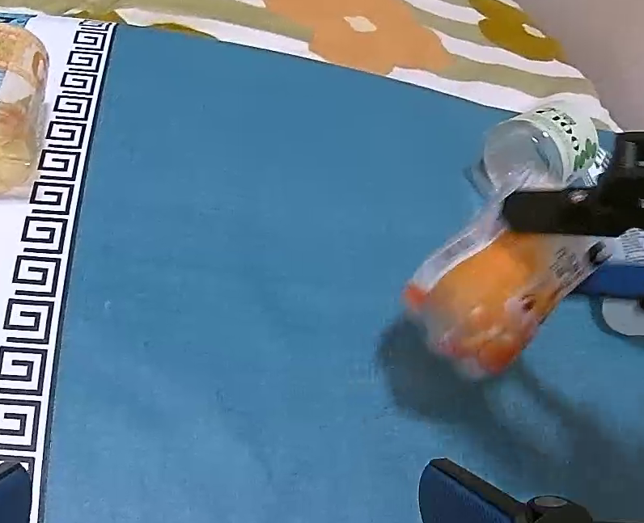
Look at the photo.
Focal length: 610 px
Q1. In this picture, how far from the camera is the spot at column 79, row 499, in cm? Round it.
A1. It's roughly 21cm from the lens.

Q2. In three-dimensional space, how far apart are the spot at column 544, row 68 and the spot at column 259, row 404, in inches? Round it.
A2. It's about 36in.

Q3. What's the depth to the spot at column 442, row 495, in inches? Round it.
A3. 5in from the camera.

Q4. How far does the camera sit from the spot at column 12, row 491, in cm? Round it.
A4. Roughly 11cm from the viewpoint.

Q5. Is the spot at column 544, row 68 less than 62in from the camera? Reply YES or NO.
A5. YES

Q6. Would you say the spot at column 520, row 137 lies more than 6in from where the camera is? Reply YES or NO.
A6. YES

